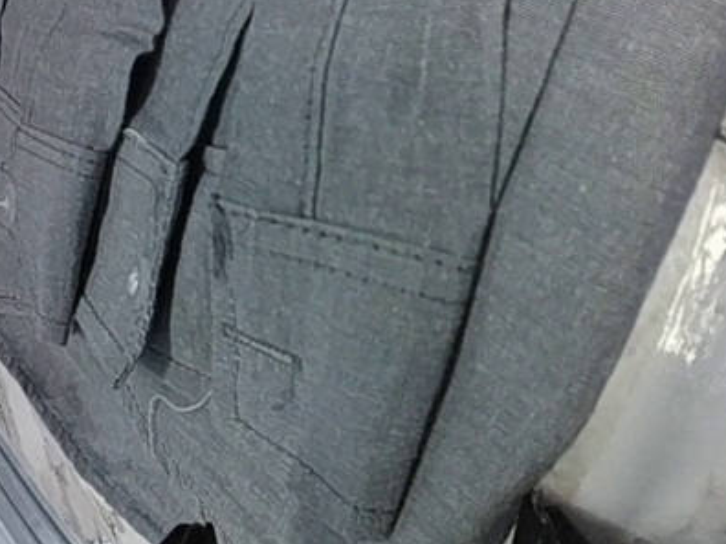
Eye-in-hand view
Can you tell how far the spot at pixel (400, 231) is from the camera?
94 millimeters.

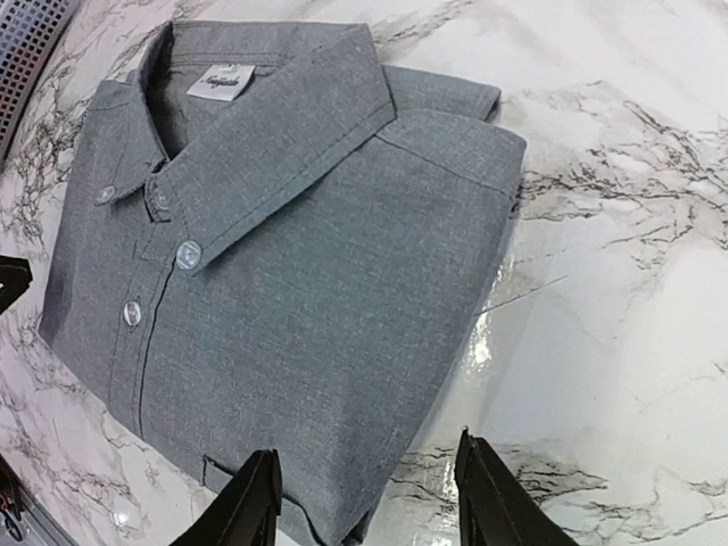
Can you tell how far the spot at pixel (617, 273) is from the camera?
126 millimeters.

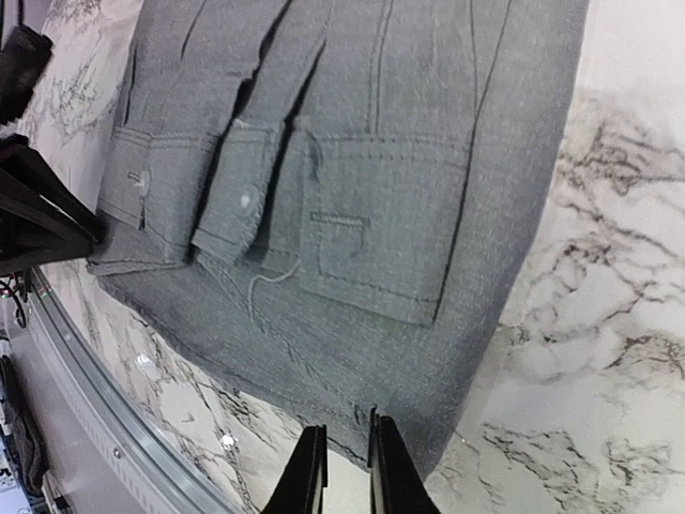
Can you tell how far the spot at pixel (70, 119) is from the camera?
276 millimeters.

